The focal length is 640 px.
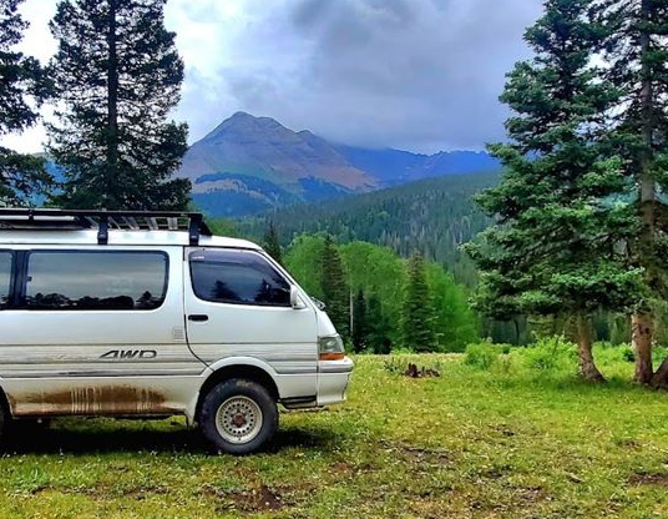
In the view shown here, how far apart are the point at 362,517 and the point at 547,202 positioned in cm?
1039

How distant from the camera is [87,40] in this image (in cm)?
2324

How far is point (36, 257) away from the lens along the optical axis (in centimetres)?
762

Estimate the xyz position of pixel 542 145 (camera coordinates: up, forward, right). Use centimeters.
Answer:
(270, 1530, 490)

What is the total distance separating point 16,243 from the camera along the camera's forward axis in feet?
25.0

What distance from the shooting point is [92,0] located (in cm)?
2322

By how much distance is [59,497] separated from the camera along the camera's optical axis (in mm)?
6359

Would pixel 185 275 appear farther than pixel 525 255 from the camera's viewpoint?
No

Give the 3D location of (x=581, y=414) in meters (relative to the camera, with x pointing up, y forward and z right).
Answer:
(-2.79, 12.20, 4.47)

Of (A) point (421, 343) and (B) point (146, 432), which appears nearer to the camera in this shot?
(B) point (146, 432)

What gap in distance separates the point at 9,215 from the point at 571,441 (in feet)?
27.7

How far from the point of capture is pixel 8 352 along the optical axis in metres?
7.37

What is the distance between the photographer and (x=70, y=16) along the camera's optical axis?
75.4 feet

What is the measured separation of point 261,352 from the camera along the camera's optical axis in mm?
8057

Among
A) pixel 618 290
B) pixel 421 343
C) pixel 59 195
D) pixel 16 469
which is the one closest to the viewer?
pixel 16 469

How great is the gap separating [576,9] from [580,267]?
613cm

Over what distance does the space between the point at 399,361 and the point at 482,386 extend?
282 inches

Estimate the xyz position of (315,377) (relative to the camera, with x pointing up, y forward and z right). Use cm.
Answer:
(-148, 824, -24)

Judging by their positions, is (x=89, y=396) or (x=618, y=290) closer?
(x=89, y=396)

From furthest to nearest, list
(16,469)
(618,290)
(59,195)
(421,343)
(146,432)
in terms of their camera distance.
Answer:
(421,343) → (59,195) → (618,290) → (146,432) → (16,469)

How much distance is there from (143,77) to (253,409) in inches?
749

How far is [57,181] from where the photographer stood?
19872 millimetres

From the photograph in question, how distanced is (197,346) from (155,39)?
19355 millimetres
